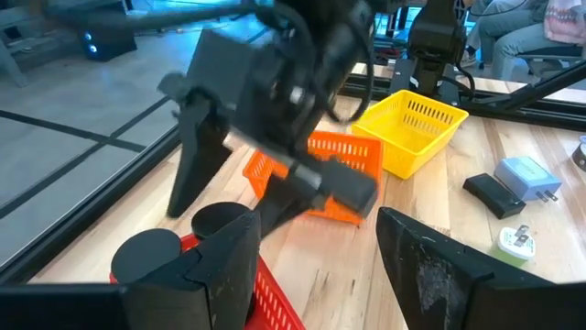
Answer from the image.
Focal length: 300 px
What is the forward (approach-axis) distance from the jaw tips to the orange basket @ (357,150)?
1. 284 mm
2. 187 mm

1

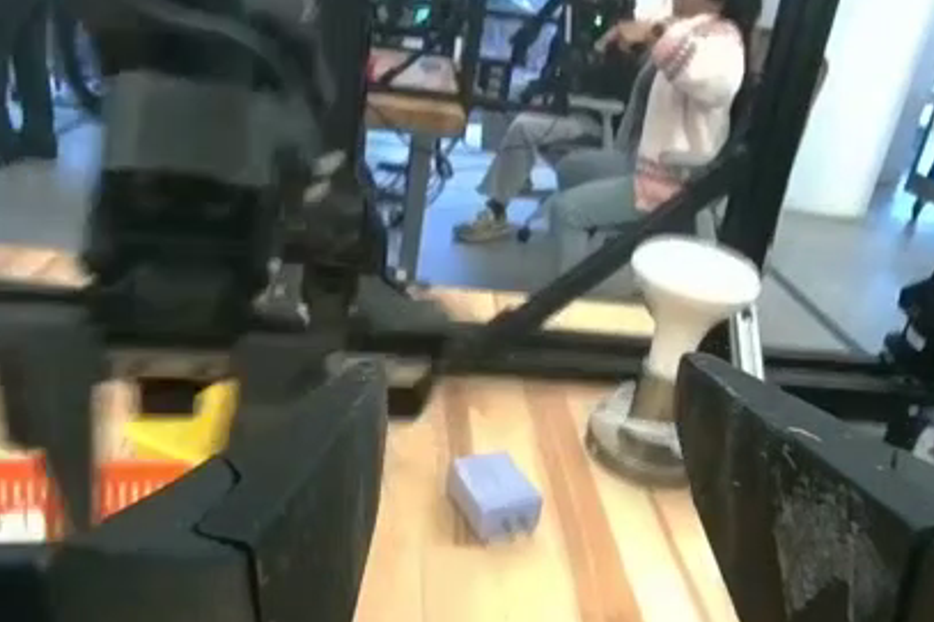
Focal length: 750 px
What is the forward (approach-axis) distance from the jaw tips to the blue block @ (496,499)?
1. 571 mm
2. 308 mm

2

